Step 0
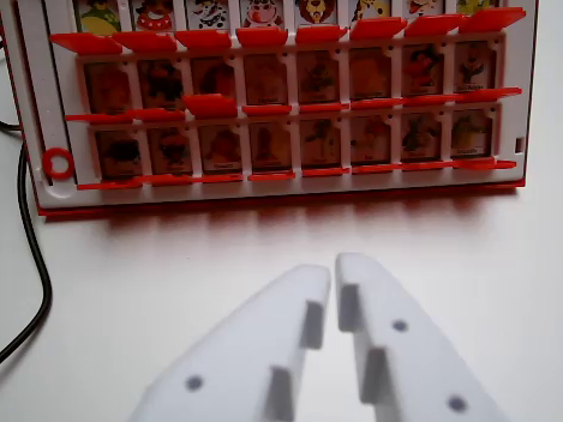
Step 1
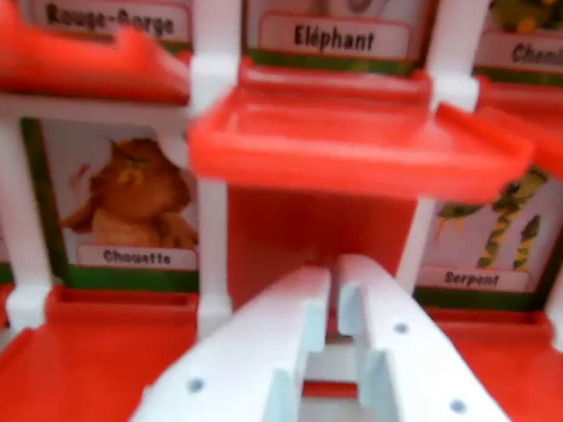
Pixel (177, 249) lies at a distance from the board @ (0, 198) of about 28 mm.
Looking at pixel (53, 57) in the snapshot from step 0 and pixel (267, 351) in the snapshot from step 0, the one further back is pixel (53, 57) in the snapshot from step 0.
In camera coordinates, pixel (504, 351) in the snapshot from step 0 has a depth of 213 mm.
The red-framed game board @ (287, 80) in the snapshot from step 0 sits 256 mm from the camera.
